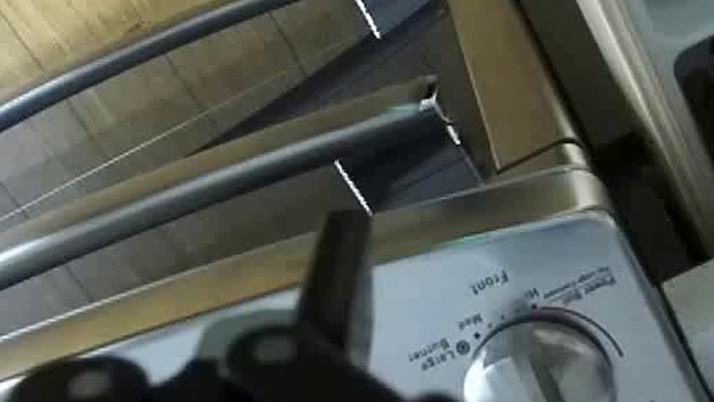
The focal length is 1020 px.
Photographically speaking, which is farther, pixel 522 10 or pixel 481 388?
pixel 522 10

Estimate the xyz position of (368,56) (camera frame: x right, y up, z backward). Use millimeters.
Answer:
(10, 112, -782)

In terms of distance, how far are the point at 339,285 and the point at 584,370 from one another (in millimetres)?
219

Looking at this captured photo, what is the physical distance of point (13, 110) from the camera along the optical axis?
2.421 feet

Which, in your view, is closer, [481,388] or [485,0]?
[481,388]

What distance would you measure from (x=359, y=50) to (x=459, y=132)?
13.35 inches

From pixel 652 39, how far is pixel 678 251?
0.343ft

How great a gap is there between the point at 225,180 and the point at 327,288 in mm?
328

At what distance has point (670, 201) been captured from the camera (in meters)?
0.458

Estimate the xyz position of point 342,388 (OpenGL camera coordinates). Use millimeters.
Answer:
(-1, -19, -108)

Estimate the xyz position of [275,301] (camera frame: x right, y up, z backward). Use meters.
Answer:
(-0.027, -0.033, -0.348)

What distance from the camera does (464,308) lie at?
1.112 feet

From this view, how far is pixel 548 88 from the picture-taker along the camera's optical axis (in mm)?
487

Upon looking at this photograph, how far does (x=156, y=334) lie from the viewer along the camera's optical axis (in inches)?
14.07

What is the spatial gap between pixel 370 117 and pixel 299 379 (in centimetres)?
34.5

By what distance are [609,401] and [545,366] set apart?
0.028 metres

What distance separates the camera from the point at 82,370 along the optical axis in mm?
110

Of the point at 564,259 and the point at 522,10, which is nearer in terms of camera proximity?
the point at 564,259

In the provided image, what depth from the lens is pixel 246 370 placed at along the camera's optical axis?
4.47 inches

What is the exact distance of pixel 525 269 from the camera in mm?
334

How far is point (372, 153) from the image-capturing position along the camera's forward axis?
45.7 cm
